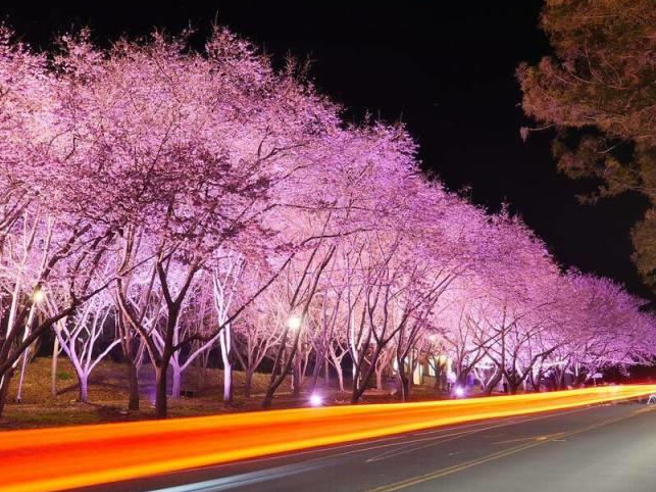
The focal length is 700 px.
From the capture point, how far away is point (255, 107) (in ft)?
70.9

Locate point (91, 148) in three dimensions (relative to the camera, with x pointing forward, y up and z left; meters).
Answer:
(16.47, 2.36, 5.73)

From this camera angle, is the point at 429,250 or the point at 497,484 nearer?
the point at 497,484

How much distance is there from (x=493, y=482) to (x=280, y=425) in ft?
21.3

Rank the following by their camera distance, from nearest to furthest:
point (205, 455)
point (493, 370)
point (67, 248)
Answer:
point (205, 455) < point (67, 248) < point (493, 370)

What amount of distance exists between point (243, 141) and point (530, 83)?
9.30 meters

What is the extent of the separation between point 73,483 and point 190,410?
63.0 ft

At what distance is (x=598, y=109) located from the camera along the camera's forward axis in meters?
14.0

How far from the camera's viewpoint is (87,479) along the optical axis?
10.4m

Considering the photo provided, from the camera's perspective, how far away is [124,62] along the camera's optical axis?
19.2 metres

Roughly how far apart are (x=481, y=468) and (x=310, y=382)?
49814 millimetres

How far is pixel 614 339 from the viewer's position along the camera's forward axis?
73.8m

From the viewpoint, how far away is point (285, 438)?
16182mm

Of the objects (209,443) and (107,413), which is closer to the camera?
(209,443)

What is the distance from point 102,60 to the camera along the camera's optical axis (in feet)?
62.0

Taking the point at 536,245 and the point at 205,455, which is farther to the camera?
the point at 536,245

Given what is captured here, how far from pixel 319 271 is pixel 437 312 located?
69.8 feet

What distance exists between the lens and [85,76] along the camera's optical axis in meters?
18.6

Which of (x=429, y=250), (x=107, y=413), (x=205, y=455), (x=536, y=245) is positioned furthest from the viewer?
(x=536, y=245)

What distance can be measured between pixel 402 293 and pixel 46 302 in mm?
19067

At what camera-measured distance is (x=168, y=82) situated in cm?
1965

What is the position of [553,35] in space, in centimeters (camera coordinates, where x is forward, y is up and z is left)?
(1607, 471, -501)

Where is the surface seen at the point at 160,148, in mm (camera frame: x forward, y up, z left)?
(17667, 2511, 4314)
